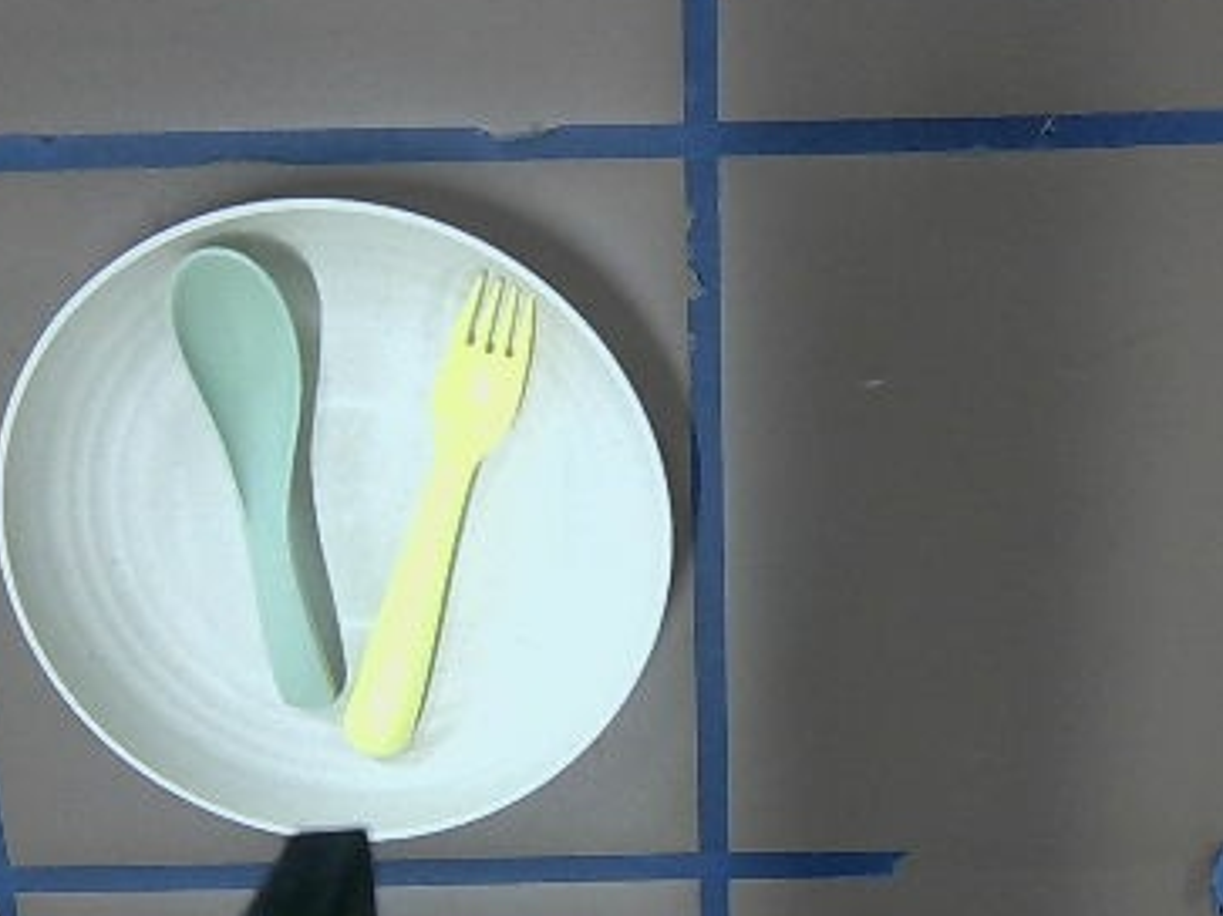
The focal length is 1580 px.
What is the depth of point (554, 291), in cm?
46.8
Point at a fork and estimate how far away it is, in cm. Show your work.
Location: (490, 338)
Edges: (364, 748), (512, 283)
Apparent size = sqrt((512 - 364)^2 + (748 - 283)^2) = 488 px
Physical size: about 15.4 cm
Depth = focal length * physical size / apparent size = 1580 * 15.4 / 488 = 49.9 cm
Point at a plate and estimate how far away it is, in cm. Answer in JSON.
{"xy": [116, 503], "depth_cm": 48.3}
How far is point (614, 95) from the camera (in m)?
0.451
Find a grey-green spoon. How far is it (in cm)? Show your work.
Location: (237, 335)
Edges: (212, 246), (339, 696)
Apparent size = sqrt((339 - 212)^2 + (696 - 246)^2) = 468 px
Physical size: about 14.3 cm
Depth = focal length * physical size / apparent size = 1580 * 14.3 / 468 = 48.3 cm
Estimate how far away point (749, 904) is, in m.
0.526
